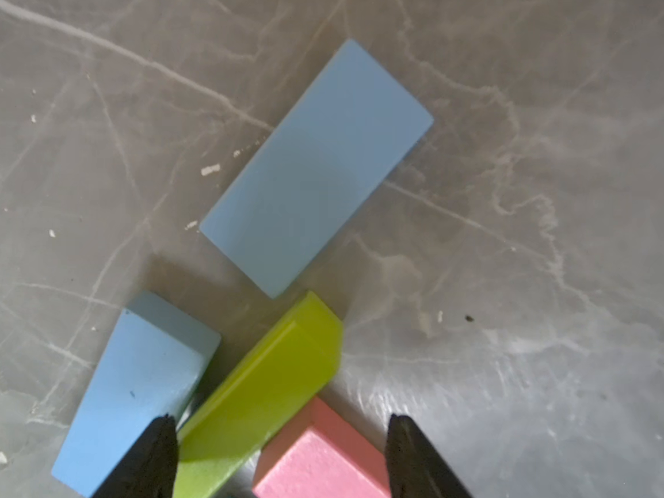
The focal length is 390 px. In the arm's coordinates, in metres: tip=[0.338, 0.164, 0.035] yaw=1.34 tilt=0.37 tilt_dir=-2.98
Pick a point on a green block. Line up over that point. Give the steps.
Green block: at (292, 363)
Where the gripper would land: (281, 419)
Error right in the image: about 0.003 m
Error up in the image: about 0.015 m
Image right, in the arm's axes = (cos(yaw), sin(yaw)) = (cos(1.34), sin(1.34)) = (0.229, 0.973)
Image up, in the arm's axes = (-sin(yaw), cos(yaw)) = (-0.973, 0.229)
Move = error right * image right + error up * image up = 0.003 * (0.229, 0.973) + 0.015 * (-0.973, 0.229) = (-0.014, 0.006) m
Goal = tip + move = (0.338, 0.164) + (-0.014, 0.006) = (0.324, 0.170) m
Distance to move = sqrt((-0.014)^2 + 0.006^2) = 0.015 m
Lined up to begin with (within 0.02 m)? 0.015 < 0.02, so yes
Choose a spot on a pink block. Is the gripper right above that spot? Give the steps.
Pink block: at (323, 483)
Where the gripper would land: (281, 419)
Error right in the image: about 0.011 m
Error up in the image: about -0.022 m
Image right, in the arm's axes = (cos(yaw), sin(yaw)) = (cos(1.34), sin(1.34)) = (0.229, 0.973)
Image up, in the arm's axes = (-sin(yaw), cos(yaw)) = (-0.973, 0.229)
Move = error right * image right + error up * image up = 0.011 * (0.229, 0.973) + (-0.022) * (-0.973, 0.229) = (0.024, 0.006) m
Goal = tip + move = (0.338, 0.164) + (0.024, 0.006) = (0.362, 0.170) m
Distance to move = sqrt(0.024^2 + 0.006^2) = 0.025 m
Lined up (within 0.02 m)? 0.025 >= 0.02, so no
